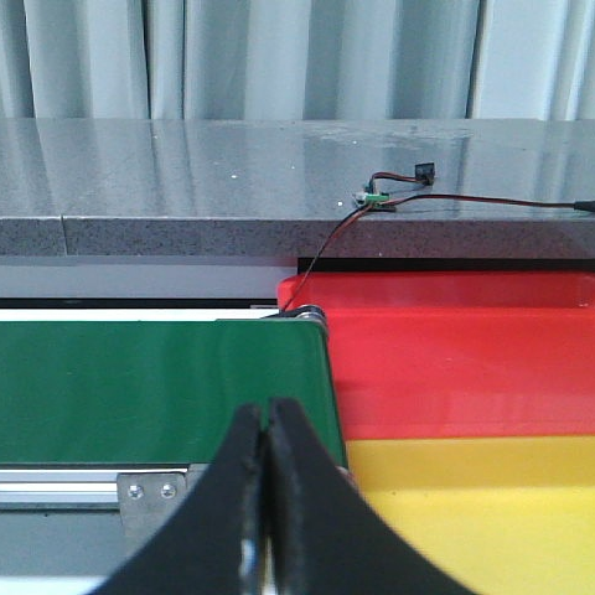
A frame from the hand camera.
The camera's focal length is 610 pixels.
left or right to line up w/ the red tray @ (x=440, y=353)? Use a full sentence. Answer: From the hand's current position, the red tray is to the right.
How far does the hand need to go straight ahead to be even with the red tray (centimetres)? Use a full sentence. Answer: For the fingertips to be even with the red tray, the arm must advance 36.5 cm.
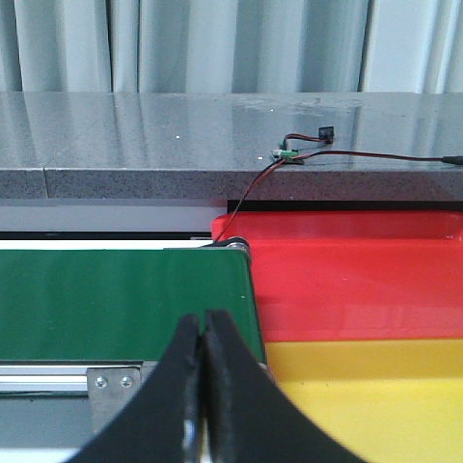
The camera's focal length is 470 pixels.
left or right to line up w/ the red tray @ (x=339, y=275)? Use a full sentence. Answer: From the hand's current position, the red tray is to the right.
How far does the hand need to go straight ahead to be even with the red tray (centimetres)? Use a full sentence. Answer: For the fingertips to be even with the red tray, the arm must advance 36.4 cm.
